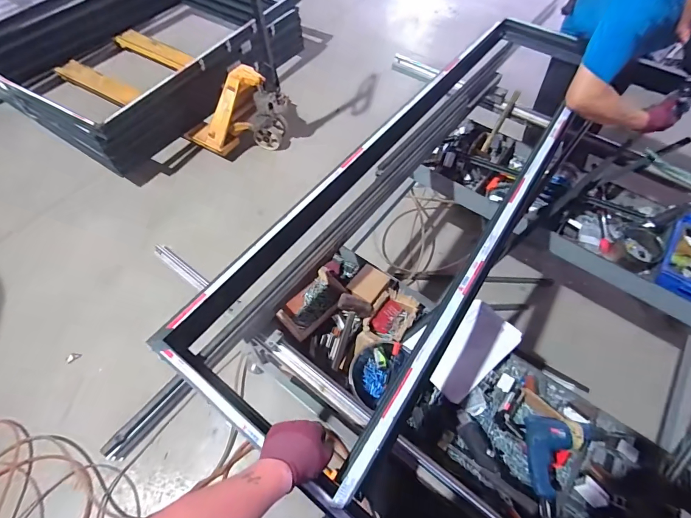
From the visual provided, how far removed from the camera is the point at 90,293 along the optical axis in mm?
2051

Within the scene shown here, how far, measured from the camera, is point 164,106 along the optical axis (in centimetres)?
230.2

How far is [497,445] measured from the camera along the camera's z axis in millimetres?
1060

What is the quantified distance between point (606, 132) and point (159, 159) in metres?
2.786

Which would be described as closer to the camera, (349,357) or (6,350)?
(349,357)

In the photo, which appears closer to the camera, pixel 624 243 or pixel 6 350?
pixel 624 243

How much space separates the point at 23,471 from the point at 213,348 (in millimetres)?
1402

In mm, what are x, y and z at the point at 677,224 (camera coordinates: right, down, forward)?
(1377, -142, 1496)

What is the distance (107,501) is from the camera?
144.3 cm

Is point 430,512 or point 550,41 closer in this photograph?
point 430,512

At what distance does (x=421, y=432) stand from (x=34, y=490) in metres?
1.622

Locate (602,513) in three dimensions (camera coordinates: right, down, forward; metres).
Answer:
(0.673, 0.667, 0.946)

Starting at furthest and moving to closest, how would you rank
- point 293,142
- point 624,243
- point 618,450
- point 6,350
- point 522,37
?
point 293,142
point 6,350
point 522,37
point 624,243
point 618,450

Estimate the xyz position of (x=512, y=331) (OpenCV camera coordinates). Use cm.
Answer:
(54.0, 23.5, 116.8)

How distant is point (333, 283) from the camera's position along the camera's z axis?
4.136ft

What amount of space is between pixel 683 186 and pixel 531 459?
127.2 cm

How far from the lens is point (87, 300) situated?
2.036m

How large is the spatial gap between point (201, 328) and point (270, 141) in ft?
6.493

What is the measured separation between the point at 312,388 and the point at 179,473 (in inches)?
38.26

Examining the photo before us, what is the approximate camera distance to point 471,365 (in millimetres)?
1131

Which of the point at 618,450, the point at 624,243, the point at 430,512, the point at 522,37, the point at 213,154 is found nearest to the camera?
the point at 430,512

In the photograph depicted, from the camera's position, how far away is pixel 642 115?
1.190m

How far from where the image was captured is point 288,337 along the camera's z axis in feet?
3.890
